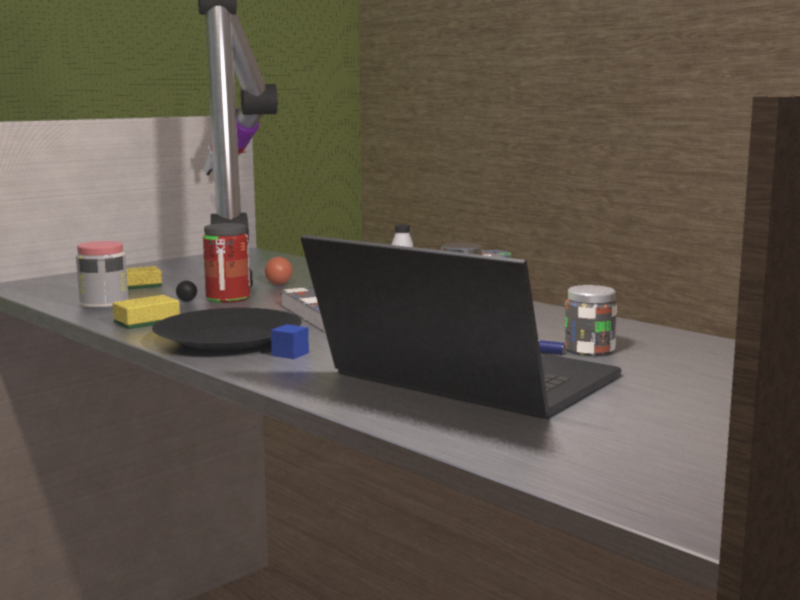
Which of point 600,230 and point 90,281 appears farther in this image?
point 600,230

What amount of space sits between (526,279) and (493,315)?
0.074 metres

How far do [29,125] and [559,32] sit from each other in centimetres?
308.2

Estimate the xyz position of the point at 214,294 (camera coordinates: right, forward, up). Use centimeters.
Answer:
(-34.7, 179.5, 1.0)

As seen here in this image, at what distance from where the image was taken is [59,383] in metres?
2.125

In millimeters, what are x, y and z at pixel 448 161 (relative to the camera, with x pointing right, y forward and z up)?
(265, 5248, 757)

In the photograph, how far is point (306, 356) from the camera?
4.714 ft

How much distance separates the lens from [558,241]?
15.441ft

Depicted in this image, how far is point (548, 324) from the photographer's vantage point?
1.624 metres

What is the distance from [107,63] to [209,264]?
3.380 m

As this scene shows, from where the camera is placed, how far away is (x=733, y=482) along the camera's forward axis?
2.548 feet

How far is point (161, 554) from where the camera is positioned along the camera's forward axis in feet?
7.815

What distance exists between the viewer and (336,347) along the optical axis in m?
1.323

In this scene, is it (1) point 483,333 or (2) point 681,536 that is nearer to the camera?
(2) point 681,536

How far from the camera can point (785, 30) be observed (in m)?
3.661

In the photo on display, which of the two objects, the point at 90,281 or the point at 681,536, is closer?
the point at 681,536

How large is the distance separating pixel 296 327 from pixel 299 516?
5.315 ft
